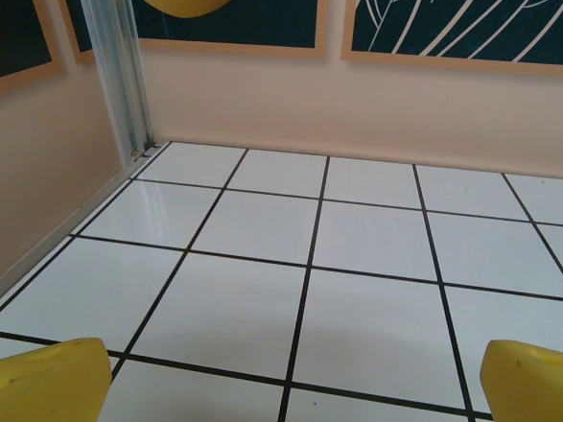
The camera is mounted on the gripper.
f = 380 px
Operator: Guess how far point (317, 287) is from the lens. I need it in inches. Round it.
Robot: The camera is 11in from point (317, 287).
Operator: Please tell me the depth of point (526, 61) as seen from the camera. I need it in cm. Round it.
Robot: The camera is 40cm from point (526, 61).
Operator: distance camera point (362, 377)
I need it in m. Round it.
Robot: The camera is 0.22m from point (362, 377).
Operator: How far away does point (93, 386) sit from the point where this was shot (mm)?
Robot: Close to 87mm.
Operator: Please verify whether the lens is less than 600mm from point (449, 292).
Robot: yes
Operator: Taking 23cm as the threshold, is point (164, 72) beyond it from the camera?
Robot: yes
